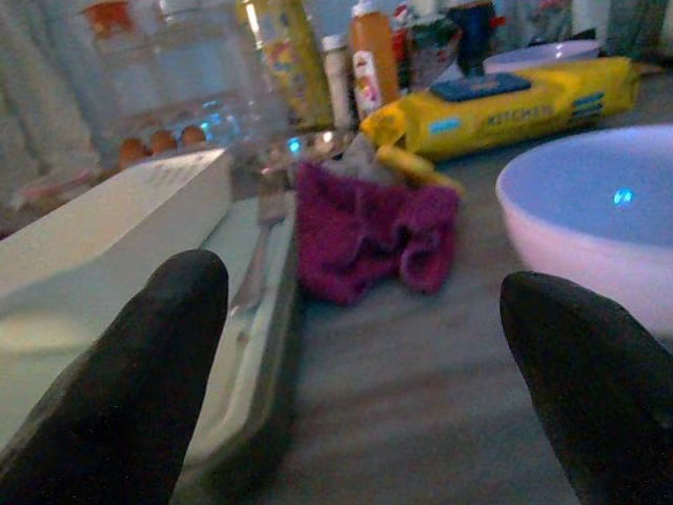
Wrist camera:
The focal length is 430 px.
[request] Along the viewing direction, how far away is the tray at 258,348? Measure in meters. Roughly is fine. Return JSON.
[reply] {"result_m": 0.19}
[request] Tell me how far into the scene the surface at 307,105 sits, measured from the camera. Measure in meters. Roughly is fine. Return JSON.
[reply] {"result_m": 0.64}
[request] Depth estimate for the surface at 430,261, please. Measure in meters. Roughly is fine. Return JSON.
[reply] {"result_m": 0.25}
